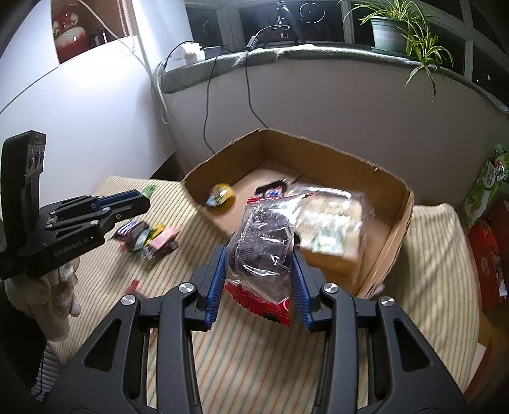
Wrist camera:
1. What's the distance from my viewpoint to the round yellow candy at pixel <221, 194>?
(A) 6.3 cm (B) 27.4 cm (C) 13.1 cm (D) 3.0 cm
(B)
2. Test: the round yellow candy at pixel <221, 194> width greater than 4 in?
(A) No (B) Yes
(A)
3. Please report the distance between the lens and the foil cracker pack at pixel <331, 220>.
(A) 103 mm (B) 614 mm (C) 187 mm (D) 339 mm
(C)
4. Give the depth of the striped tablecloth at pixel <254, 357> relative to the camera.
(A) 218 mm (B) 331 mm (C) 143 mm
(C)
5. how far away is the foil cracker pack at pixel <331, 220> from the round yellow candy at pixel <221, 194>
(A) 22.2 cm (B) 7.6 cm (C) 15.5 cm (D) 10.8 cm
(C)
